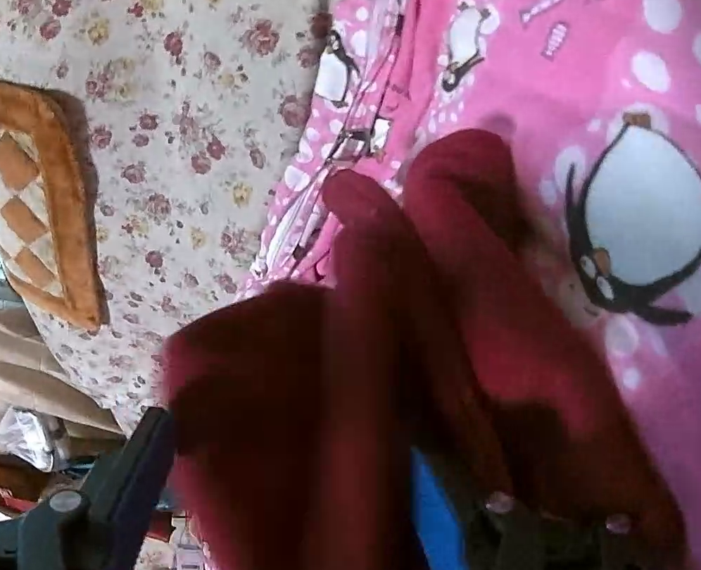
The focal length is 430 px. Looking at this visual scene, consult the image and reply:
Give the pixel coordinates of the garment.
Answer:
(339, 386)

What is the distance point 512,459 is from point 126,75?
41.4 centimetres

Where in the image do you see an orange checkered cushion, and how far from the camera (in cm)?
[30,203], 41.5 cm

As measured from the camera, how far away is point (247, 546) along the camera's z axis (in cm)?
10.2

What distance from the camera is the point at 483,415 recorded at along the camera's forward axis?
0.338ft

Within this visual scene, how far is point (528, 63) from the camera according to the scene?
0.410 ft

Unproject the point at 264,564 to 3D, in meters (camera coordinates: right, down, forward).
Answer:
(-0.021, 0.077, 0.100)

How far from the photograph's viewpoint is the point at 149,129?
374 millimetres

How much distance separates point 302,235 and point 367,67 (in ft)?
0.46

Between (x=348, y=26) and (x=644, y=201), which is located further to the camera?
(x=348, y=26)

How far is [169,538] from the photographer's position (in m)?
1.03

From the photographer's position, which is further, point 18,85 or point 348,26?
point 18,85

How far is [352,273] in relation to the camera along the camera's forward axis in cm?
13.0

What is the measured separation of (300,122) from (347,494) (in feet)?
0.82

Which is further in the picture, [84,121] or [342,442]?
[84,121]

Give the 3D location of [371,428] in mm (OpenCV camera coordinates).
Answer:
(6, 36, 106)

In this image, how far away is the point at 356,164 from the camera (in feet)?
0.94

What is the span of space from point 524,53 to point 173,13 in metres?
0.29

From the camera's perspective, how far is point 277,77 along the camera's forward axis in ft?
0.90
